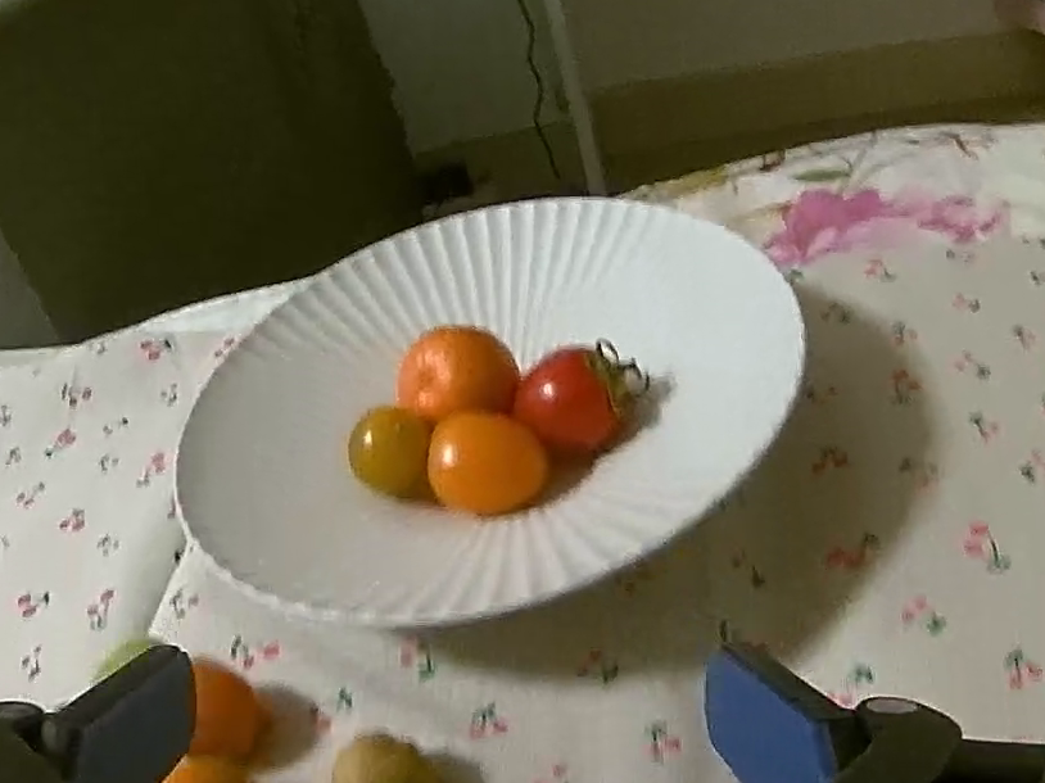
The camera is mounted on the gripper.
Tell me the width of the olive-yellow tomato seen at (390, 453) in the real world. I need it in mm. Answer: about 26 mm
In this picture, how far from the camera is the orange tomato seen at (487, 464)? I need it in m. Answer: about 0.29 m
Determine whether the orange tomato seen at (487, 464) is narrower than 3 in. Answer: yes
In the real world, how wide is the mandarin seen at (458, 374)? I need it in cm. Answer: about 4 cm
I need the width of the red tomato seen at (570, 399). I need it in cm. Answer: about 3 cm
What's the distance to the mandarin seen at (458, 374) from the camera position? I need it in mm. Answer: about 313 mm
